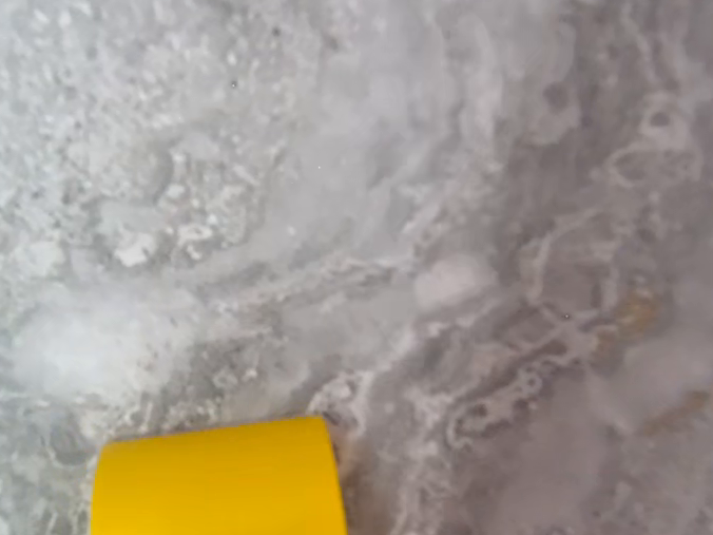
(1) Pixel column 176, row 30 closer than 20 cm to the lens?
Solution: yep
(2) Pixel column 368, row 396 is how far from the camera? (in centimeters) Digits only.
Solution: 10.0
(3) Tell me how far into the scene pixel column 698, row 111 sits, measured from the camera. (in centimeters) Digits only.
Solution: 9.9
(4) Report the depth value at pixel column 590, row 428. (in centimeters) Digits only.
Solution: 10.7
